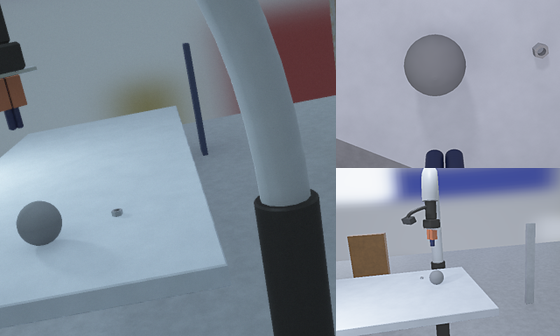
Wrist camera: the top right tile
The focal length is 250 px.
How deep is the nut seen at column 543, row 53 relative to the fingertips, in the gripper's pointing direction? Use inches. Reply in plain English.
Around 6.9 in forward.
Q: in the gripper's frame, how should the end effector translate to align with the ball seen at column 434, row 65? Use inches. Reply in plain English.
Move 0.3 in to the left and 0.2 in up.
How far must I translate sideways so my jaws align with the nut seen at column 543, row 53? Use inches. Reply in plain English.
About 4.8 in to the right.
